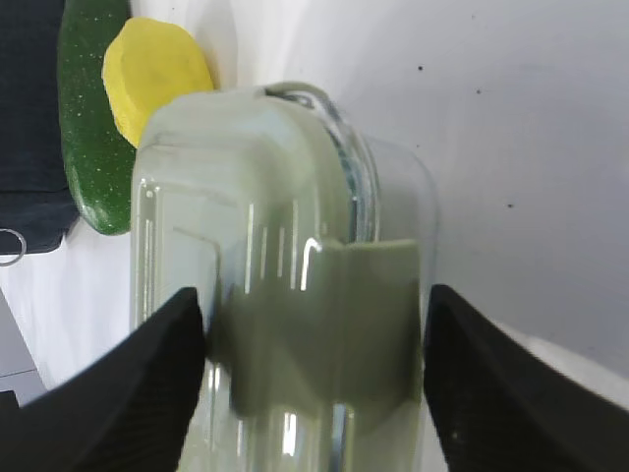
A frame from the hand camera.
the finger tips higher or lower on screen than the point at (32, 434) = Higher
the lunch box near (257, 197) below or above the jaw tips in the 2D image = Above
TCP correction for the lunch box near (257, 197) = Left 1.2 cm, up 3.3 cm
